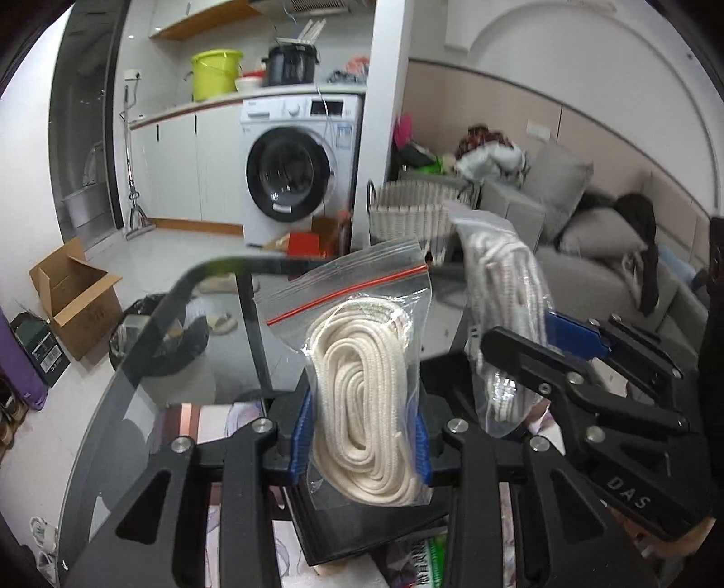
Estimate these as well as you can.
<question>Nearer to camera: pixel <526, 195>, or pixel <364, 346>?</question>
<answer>pixel <364, 346></answer>
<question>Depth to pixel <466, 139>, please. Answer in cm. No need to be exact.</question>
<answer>135</answer>
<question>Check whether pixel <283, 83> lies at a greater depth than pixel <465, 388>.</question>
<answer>yes</answer>
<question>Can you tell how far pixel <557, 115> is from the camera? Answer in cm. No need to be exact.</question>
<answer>114</answer>
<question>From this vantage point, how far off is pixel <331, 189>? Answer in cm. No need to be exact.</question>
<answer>122</answer>
